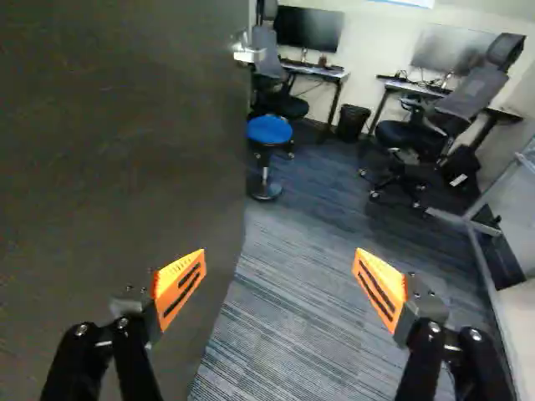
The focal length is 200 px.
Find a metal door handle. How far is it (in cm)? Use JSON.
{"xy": [247, 55], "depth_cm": 51.0}
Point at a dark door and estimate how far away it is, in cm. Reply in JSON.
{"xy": [125, 124], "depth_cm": 24.6}
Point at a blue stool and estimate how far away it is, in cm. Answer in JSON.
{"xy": [269, 130], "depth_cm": 130.7}
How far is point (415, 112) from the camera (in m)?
1.742
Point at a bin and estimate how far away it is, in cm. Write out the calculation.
Pixel: (353, 121)
Opposite edges: (338, 119), (362, 127)
Size in pixels = √((362 − 338)² + (127 − 119)²) = 25 px
True size ≈ 32.1 cm
Distance from the camera = focal length × true size / size in pixels = 200 × 32.1 / 25 = 256.8 cm
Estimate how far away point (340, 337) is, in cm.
94.5
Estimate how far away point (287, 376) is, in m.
0.817
